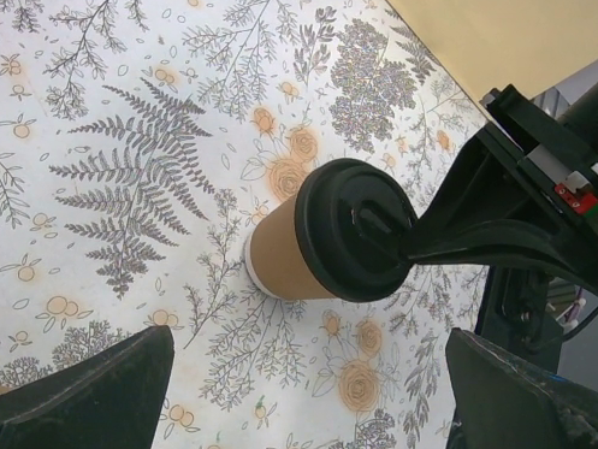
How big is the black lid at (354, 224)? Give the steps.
Actual span ≈ 8.3 cm
Edges: (346, 299), (361, 161)
Span in pixels = √((361 − 346)² + (299 − 161)²) = 139 px
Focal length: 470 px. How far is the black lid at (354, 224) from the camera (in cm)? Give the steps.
Depth = focal length × actual span ÷ span in pixels = 470 × 8.3 ÷ 139 = 28.1 cm
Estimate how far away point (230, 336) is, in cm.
32.6
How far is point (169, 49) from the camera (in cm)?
34.9
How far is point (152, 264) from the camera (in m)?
0.308
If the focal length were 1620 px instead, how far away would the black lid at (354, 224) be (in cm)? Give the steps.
Depth = focal length × actual span ÷ span in pixels = 1620 × 8.3 ÷ 139 = 96.7 cm
